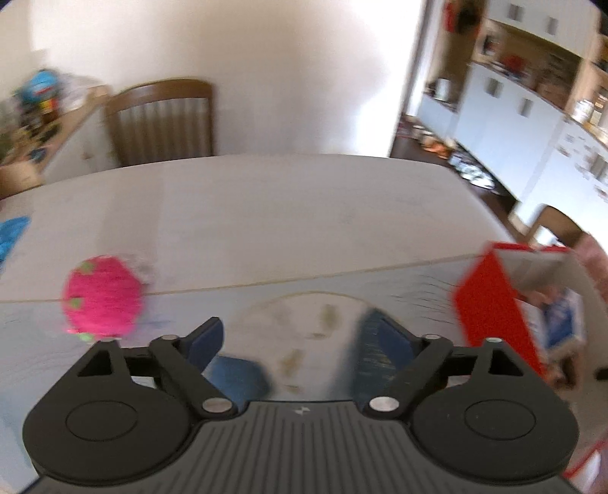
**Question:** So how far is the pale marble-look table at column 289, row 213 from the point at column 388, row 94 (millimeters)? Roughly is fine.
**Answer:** roughly 1071 mm

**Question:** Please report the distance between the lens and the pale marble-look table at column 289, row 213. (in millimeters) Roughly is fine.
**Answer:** roughly 431 mm

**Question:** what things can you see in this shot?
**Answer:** table, chairs, pink ball, open box, white cabinets, gripper

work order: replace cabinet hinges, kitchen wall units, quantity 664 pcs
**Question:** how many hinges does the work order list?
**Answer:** 664 pcs

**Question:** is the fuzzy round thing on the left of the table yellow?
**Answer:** no, it's bright pink with some green spots.

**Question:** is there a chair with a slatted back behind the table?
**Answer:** yes, there's a brown wooden one at the far side.

